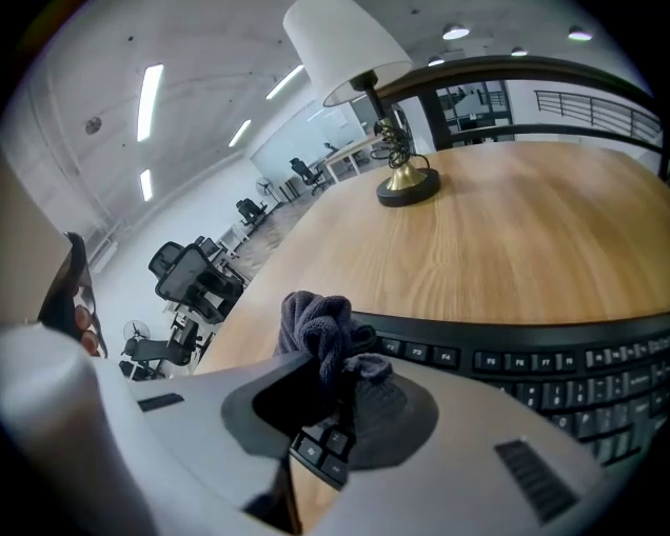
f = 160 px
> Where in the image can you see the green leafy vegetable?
I'd need a view that shows the green leafy vegetable, and this one doesn't.
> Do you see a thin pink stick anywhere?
No.
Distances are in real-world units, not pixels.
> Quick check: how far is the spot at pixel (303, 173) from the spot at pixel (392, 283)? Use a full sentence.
The 3D distance between the spot at pixel (303, 173) and the spot at pixel (392, 283) comes to 177.7 in.
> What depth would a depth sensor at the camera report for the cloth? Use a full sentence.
The cloth sits 3.6 in from the camera.
